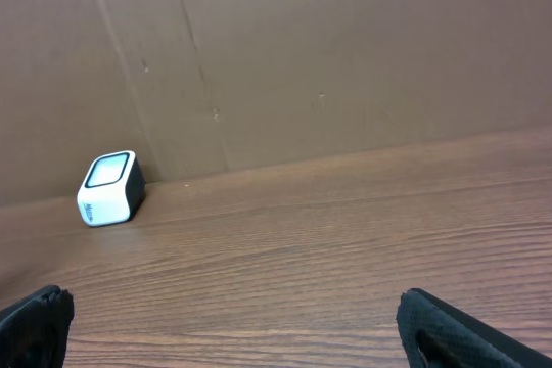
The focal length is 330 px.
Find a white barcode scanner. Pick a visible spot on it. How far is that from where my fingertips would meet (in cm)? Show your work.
Where the fingertips would meet: pixel (240, 304), depth ≈ 9.5 cm
White barcode scanner: pixel (111, 192), depth ≈ 55.0 cm
Forward = object depth - fingertip depth = 55.0 - 9.5 = 45.5 cm
Right of the fingertips ≈ -21.5 cm
Down from the fingertips ≈ -1.8 cm
Total distance = √(forward² + right² + down²) = √(45.5² + (-21.5)² + (-1.8)²) = 50.4 cm
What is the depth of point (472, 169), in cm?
46.7
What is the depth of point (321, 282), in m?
0.34
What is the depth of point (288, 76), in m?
0.56
